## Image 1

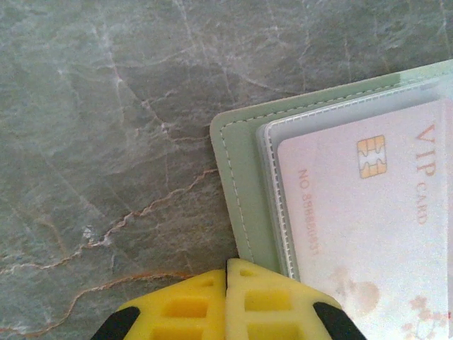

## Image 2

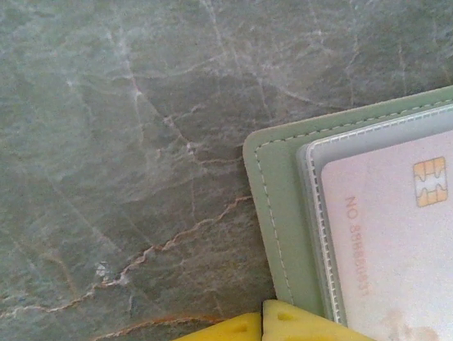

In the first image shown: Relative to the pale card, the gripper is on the left.
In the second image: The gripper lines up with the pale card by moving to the right.
